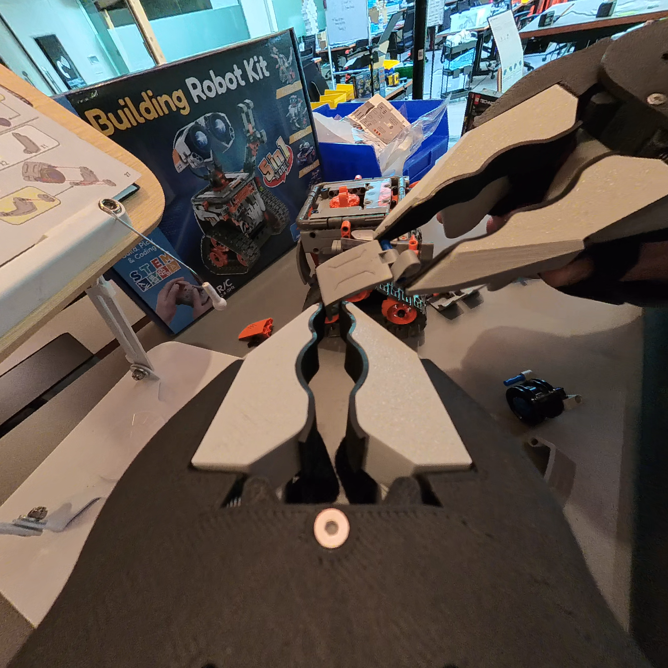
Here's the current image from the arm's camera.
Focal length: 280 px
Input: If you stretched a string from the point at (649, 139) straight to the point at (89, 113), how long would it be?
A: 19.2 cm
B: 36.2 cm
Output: B
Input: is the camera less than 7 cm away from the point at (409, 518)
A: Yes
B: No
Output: A
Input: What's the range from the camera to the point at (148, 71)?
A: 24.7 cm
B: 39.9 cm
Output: A
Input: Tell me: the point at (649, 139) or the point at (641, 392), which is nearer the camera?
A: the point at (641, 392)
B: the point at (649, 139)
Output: B
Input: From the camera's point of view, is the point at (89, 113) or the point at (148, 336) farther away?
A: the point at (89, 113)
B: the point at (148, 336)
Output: B
